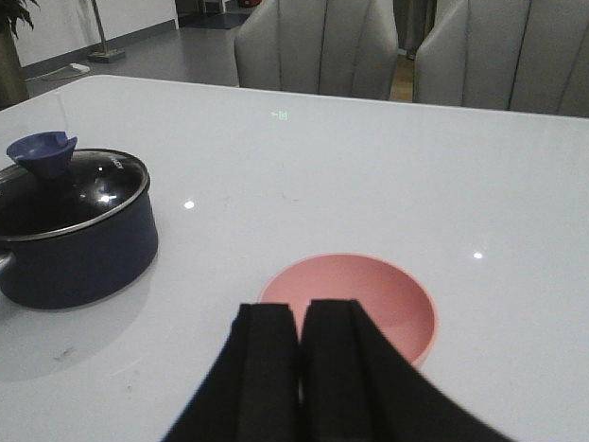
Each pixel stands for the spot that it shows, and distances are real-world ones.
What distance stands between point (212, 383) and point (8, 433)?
347mm

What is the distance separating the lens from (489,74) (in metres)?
1.19

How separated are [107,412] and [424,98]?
1063 mm

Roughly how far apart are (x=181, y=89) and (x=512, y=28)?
2.682ft

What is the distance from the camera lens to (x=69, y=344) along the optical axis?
1.343ft

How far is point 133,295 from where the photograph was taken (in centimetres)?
45.8

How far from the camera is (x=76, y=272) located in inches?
16.46

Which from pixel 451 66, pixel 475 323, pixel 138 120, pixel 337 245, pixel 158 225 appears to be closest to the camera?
pixel 475 323

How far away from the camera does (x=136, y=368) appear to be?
385 mm

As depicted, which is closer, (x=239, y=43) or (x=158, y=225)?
(x=158, y=225)

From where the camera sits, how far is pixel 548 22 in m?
1.11

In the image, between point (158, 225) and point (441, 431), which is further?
point (158, 225)

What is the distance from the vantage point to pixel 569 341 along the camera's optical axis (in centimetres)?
39.5

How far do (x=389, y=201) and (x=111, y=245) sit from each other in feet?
1.09

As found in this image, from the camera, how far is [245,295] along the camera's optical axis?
0.45m

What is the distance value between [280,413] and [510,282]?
437 millimetres

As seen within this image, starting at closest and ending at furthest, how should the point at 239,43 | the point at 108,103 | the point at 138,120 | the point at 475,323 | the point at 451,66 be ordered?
the point at 475,323 < the point at 138,120 < the point at 108,103 < the point at 451,66 < the point at 239,43

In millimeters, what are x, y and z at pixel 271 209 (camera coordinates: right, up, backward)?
(-28, 14, -580)

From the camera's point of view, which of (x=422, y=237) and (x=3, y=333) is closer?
(x=3, y=333)

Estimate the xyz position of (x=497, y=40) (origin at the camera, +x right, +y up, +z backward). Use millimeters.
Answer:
(504, 448, -1160)

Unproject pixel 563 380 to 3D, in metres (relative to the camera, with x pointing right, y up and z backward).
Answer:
(0.205, -0.121, -0.364)

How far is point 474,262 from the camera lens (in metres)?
0.48

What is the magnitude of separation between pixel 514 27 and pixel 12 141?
113.3 cm
